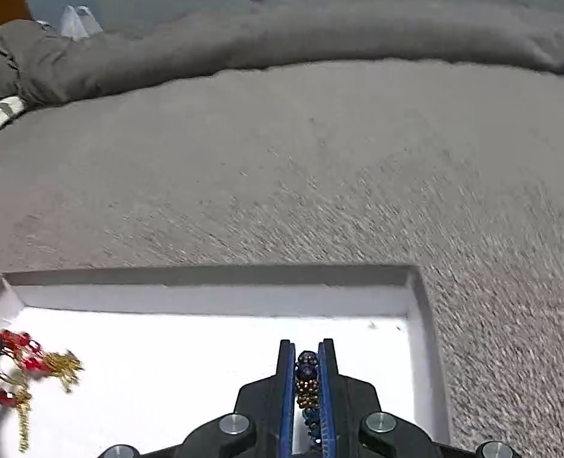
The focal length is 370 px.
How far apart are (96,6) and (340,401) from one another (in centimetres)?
253.0

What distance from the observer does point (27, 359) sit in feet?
0.58

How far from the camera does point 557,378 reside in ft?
0.42

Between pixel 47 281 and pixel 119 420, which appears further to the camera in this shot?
pixel 47 281

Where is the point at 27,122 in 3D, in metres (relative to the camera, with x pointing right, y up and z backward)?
(-0.665, 0.295, -0.776)

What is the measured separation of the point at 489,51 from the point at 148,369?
0.71 metres

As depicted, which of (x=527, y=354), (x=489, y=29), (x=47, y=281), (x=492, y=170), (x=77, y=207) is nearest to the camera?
(x=527, y=354)

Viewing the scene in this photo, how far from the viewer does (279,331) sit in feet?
0.61

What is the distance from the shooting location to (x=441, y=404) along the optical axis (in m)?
0.10

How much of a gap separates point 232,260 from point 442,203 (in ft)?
0.51

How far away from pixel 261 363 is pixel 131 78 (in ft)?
2.41

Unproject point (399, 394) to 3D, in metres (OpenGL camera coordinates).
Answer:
(0.050, -0.070, -0.142)

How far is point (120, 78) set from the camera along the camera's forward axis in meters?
0.71

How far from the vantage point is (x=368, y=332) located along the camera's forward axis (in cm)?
17.2

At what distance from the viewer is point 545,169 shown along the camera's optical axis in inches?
10.81

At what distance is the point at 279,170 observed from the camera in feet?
1.08

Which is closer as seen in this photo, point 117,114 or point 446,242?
point 446,242

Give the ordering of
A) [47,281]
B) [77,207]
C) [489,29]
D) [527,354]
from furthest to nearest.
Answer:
[489,29] > [77,207] > [47,281] > [527,354]

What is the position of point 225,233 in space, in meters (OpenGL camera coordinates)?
(-0.041, -0.003, -0.267)

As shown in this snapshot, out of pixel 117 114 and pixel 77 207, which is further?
pixel 117 114

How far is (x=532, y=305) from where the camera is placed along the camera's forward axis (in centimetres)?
16.8

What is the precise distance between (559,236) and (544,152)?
144 millimetres

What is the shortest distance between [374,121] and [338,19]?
0.35 m
